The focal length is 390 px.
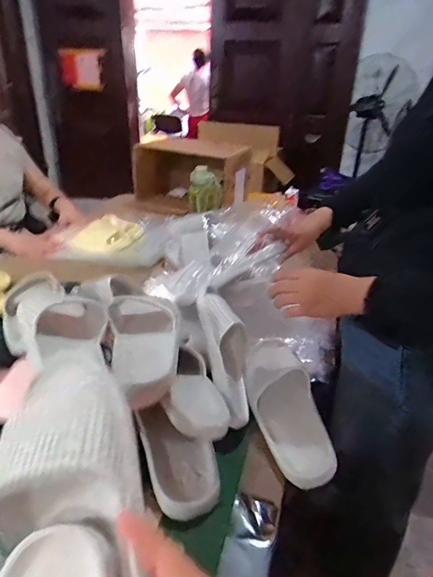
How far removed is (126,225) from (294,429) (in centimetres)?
87.4

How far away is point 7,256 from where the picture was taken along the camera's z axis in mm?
1200

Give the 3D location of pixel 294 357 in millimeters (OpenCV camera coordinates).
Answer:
(129, 115, 644)

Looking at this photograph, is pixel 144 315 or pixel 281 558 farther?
pixel 281 558

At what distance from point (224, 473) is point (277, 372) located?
17.6 cm

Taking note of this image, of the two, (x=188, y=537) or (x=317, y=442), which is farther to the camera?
(x=317, y=442)

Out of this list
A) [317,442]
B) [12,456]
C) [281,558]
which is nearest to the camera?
[12,456]

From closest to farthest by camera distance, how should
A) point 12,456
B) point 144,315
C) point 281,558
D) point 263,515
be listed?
point 12,456
point 263,515
point 144,315
point 281,558

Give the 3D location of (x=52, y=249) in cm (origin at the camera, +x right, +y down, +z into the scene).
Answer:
(-49.0, -11.8, 115.9)

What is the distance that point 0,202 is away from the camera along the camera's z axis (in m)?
1.378

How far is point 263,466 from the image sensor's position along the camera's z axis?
567 millimetres

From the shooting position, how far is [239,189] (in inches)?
55.57

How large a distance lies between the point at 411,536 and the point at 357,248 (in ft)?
3.133

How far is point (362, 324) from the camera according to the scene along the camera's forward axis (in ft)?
1.902

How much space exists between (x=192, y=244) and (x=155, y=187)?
57.0 centimetres

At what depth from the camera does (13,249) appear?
1175 mm

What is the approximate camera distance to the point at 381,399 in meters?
0.627

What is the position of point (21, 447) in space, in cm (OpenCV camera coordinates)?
(-16.5, 13.5, 32.8)

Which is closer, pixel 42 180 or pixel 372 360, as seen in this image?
pixel 372 360

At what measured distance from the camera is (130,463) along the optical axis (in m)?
0.339

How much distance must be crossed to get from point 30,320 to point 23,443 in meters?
0.221

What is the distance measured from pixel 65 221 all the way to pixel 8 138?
34.9 centimetres

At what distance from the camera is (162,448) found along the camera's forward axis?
0.556 metres
